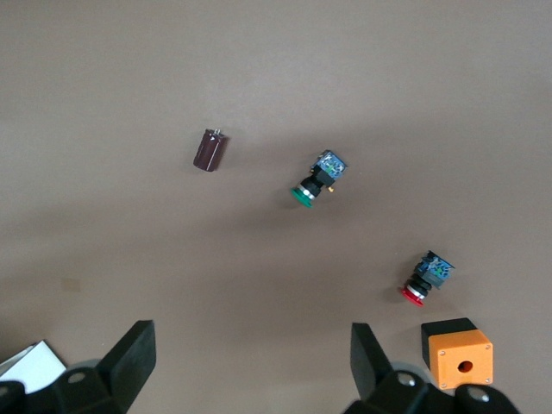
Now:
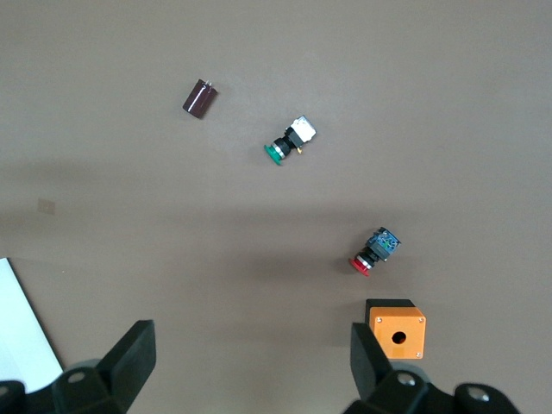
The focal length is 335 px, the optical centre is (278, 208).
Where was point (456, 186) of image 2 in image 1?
[508, 195]
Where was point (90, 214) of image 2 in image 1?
[117, 285]
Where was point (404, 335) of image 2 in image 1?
[470, 363]
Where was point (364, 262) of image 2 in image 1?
[416, 293]
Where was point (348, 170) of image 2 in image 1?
[385, 197]
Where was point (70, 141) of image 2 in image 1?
[79, 216]
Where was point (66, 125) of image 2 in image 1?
[72, 200]
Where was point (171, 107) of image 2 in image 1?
[179, 162]
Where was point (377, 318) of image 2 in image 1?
[439, 351]
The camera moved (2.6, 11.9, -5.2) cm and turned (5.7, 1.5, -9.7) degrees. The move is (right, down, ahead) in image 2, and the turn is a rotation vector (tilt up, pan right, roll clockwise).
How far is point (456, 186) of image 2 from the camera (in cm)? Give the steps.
Same point in image 1: (508, 195)
Lens distortion: small
Without the rotation = (508, 195) rotated by (-5.7, -1.5, 9.7) degrees = (493, 266)
Parallax in y = 266 - 186 = 80 px
Pixels from centre = 266 - 208 = 58 px
Depth = (focal length * move down - pixels from centre * move ahead) / parallax = (335 * 11.9 - 58 * (-5.2)) / 80 = (3986.5 - (-301.6)) / 80 = 4288.1 / 80 = 53.6 cm
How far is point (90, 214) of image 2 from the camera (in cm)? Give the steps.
Same point in image 1: (117, 285)
Lens distortion: small
Without the rotation = (117, 285) rotated by (-5.7, -1.5, 9.7) degrees = (88, 292)
Parallax in y = 292 - 214 = 78 px
Pixels from centre = 292 - 208 = 84 px
Depth = (focal length * move down - pixels from centre * move ahead) / parallax = (335 * 11.9 - 84 * (-5.2)) / 78 = (3986.5 - (-436.8)) / 78 = 4423.3 / 78 = 56.7 cm
